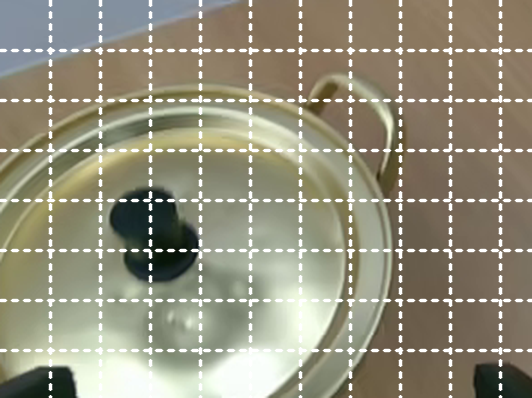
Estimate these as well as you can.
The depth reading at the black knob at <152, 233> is 23.2 cm.
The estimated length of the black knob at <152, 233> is 3.3 cm.
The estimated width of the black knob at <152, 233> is 2.2 cm.
